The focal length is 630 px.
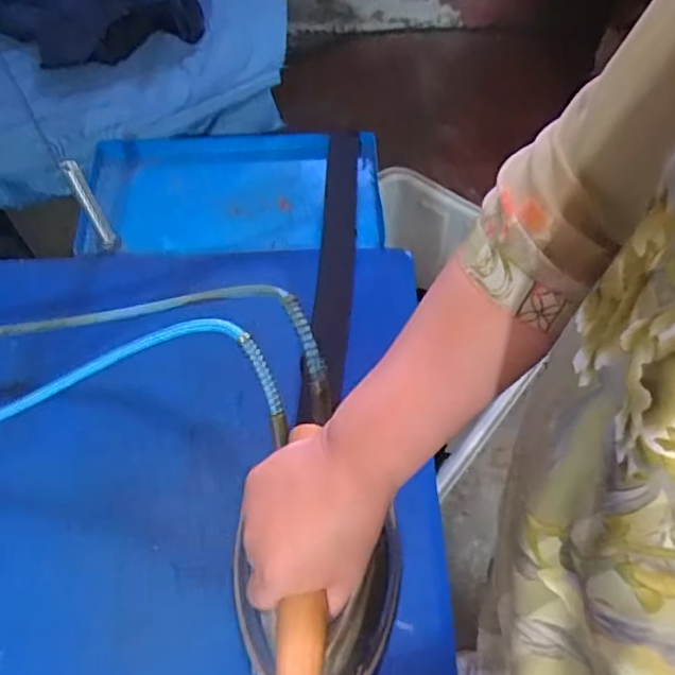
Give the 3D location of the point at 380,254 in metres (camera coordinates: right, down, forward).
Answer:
(0.047, -0.091, 0.686)

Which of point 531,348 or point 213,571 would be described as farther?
point 213,571

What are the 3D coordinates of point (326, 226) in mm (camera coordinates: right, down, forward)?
(-12, -117, 665)

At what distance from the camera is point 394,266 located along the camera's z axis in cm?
69.3

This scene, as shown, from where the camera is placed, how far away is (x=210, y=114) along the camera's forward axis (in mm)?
769

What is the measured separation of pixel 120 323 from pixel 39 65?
463mm

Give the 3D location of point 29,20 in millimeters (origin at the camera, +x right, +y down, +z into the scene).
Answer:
(-408, -419, 831)

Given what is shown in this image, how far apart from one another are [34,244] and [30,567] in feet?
1.69

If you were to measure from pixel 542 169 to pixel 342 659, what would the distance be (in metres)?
0.37

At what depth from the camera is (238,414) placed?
0.57m

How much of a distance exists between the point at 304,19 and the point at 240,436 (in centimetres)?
203.3

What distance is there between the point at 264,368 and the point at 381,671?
0.801 ft

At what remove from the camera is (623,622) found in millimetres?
195

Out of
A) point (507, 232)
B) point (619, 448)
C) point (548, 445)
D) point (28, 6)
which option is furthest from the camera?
point (28, 6)

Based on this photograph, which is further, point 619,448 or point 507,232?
point 507,232

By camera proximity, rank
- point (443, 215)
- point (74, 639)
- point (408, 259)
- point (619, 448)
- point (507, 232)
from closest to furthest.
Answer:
point (619, 448), point (507, 232), point (74, 639), point (408, 259), point (443, 215)

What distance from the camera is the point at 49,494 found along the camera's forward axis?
1.801 ft

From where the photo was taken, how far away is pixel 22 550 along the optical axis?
52.1cm

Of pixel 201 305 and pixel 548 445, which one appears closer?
pixel 548 445

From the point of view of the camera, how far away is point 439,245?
4.438 feet

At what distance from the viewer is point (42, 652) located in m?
0.48

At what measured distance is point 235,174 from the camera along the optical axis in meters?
0.74

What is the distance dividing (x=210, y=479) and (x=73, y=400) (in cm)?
14.9
